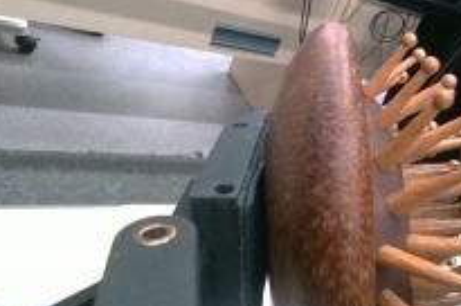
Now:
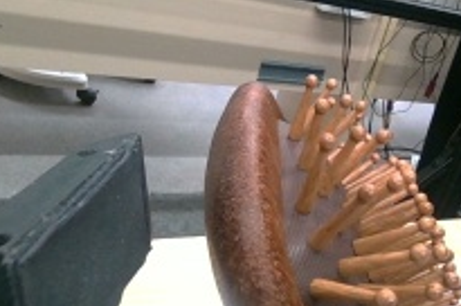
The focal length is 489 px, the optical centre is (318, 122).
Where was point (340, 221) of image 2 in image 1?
moved
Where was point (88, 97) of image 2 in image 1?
[28, 45]
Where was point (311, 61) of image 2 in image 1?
[268, 29]
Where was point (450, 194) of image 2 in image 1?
hidden
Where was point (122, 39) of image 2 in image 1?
out of view
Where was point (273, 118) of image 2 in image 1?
moved
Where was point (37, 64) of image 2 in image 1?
out of view
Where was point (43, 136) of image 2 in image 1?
out of view
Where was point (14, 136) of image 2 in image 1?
out of view
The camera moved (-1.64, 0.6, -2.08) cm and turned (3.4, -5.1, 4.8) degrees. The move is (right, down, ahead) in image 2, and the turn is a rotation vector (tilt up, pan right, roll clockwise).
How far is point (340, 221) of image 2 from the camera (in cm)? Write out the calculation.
In image 1: it moved, so can't triangulate
Estimated depth ≈ 7.5 cm
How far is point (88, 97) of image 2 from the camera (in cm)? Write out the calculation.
In image 1: (28, 45)
Lens distortion: small
With the camera's turn undone = (28, 45) rotated by (-3.4, 5.1, -4.8) degrees = (82, 99)
Shift in x = 82 − 88 = -6 px, too small to triangulate
Estimated depth ≈ 167.0 cm
